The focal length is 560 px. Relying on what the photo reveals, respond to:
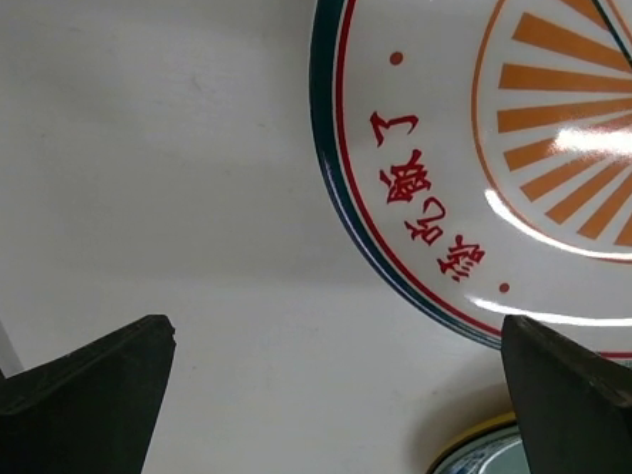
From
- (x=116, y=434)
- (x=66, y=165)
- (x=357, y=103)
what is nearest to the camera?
(x=116, y=434)

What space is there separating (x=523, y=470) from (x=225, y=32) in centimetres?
23.1

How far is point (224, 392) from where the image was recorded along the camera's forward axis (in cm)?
26.5

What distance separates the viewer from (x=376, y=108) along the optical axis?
161mm

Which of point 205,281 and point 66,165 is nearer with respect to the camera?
point 66,165

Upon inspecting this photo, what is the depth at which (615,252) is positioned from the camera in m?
0.180

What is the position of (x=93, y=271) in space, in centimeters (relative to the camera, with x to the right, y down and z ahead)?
(-8.8, 1.4, 22.6)

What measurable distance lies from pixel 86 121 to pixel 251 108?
0.179ft

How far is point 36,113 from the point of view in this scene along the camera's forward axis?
0.183m

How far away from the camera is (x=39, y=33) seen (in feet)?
0.546

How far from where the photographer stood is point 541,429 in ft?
0.374

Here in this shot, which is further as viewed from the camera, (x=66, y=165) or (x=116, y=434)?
(x=66, y=165)

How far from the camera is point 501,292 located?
195mm

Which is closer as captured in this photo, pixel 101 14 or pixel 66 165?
pixel 101 14

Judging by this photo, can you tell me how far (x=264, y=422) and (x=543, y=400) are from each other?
0.188m

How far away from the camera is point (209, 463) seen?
310 mm

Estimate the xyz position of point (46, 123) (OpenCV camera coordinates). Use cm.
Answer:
(-8.6, -3.6, 18.5)

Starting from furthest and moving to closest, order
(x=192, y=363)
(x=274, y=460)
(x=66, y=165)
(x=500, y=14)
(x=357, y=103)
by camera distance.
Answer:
1. (x=274, y=460)
2. (x=192, y=363)
3. (x=66, y=165)
4. (x=357, y=103)
5. (x=500, y=14)

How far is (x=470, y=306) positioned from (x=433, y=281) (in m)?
0.019

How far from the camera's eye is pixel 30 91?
179 millimetres

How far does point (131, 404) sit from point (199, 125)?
0.287 feet

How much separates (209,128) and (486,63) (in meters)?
0.084

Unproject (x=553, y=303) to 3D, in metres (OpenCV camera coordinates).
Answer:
(0.086, 0.024, 0.196)
